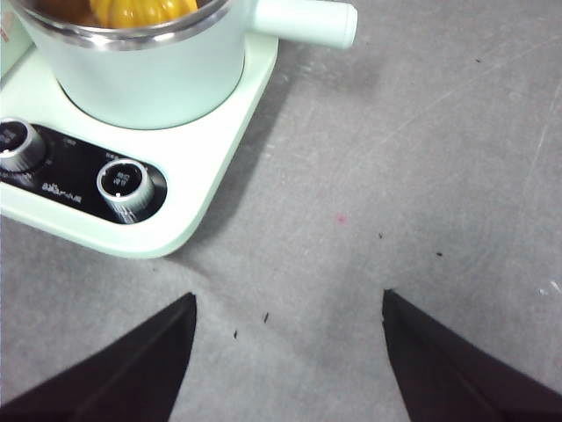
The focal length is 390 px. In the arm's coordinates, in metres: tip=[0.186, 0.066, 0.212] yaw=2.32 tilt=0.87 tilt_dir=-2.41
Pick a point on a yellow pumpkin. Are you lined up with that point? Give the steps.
Yellow pumpkin: at (114, 13)
Going straight down, the gripper lands at: (279, 376)
Error right in the image ≈ -0.130 m
Error up in the image ≈ 0.234 m
Image right, in the arm's axes = (cos(yaw), sin(yaw)) = (cos(2.32), sin(2.32)) = (-0.681, 0.732)
Image up, in the arm's axes = (-sin(yaw), cos(yaw)) = (-0.732, -0.681)
Move = error right × image right + error up × image up = -0.130 × (-0.681, 0.732) + 0.234 × (-0.732, -0.681) = (-0.083, -0.255) m
Target = tip + move = (0.186, 0.066) + (-0.083, -0.255) = (0.103, -0.189) m
Length of the move = √((-0.083)² + (-0.255)²) = 0.268 m
Lined up (within 0.02 m)? 0.268 ≥ 0.02, so no
